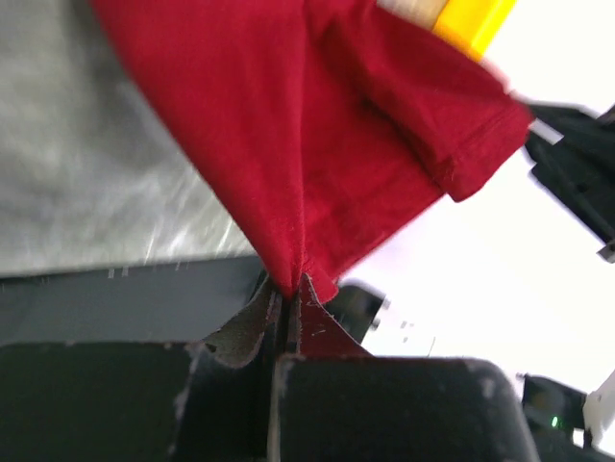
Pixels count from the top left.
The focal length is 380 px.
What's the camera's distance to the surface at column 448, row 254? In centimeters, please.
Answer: Roughly 76.8 centimeters.
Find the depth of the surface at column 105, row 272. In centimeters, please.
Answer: The camera is 19.7 centimeters from the surface at column 105, row 272.
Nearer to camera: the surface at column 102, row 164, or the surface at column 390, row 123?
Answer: The closer one is the surface at column 102, row 164.
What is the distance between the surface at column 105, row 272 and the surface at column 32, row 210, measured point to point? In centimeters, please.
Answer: About 6.3 centimeters.
